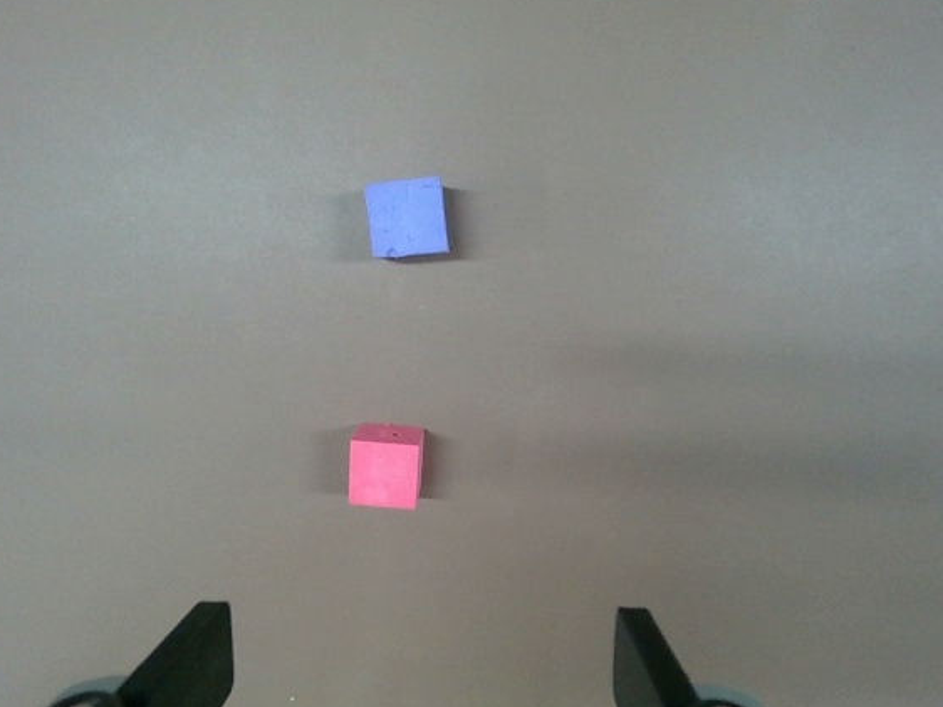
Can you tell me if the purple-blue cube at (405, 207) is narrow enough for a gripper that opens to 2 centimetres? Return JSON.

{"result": false}

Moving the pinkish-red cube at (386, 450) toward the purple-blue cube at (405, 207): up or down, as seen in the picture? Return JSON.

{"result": "up"}

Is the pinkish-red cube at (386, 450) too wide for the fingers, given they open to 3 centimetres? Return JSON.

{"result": true}

